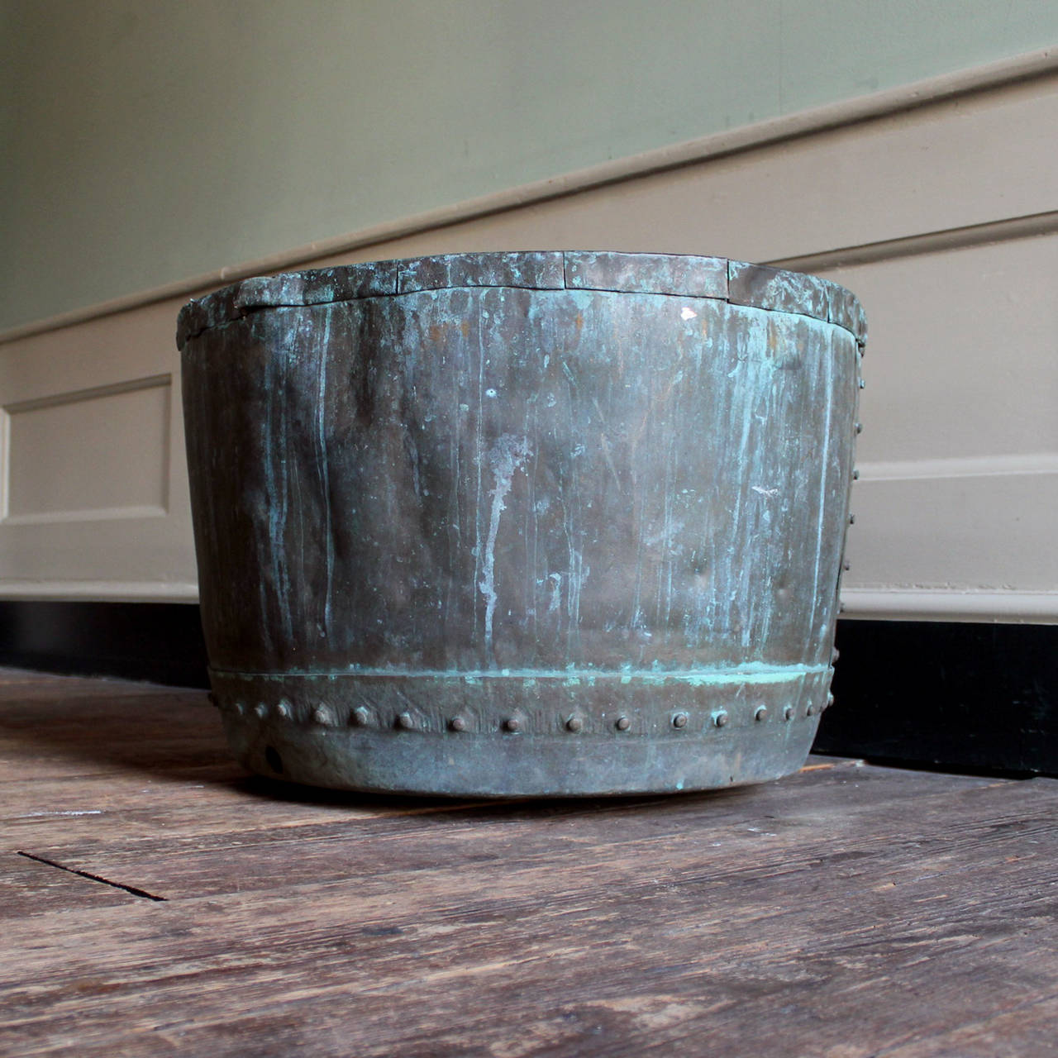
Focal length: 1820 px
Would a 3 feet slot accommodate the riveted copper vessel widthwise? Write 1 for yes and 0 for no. 1
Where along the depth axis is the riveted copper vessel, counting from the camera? 5 feet.
